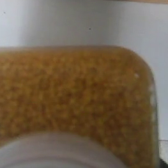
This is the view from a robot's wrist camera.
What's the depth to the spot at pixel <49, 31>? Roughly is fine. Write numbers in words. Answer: Twenty-one centimetres
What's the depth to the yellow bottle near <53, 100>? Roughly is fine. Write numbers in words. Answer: Eight centimetres
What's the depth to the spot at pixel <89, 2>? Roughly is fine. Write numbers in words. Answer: Twenty-one centimetres
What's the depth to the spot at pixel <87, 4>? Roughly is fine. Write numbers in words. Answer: Twenty-one centimetres
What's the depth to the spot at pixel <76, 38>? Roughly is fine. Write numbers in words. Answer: Twenty-one centimetres
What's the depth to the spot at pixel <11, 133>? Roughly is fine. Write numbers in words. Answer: Eight centimetres
